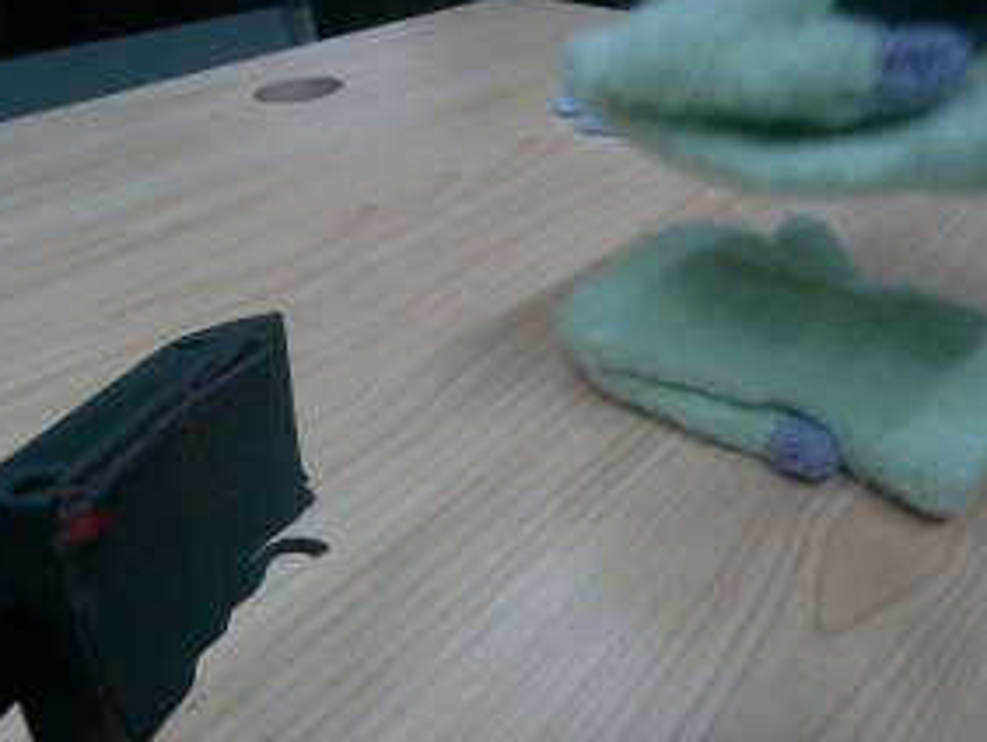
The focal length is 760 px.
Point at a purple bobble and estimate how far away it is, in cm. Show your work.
Location: (803, 442)
Edge pixels: (772, 434), (838, 467)
Size in pixels = sqrt((838 - 772)**2 + (467 - 434)**2) = 74 px
Real size ~ 1.6 cm
Distance = focal length * real size / size in pixels = 760 * 1.6 / 74 = 16.4 cm
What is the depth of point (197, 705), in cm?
13.5
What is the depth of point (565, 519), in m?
0.17
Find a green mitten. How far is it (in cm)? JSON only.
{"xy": [827, 369], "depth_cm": 17.8}
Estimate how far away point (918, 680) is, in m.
0.14
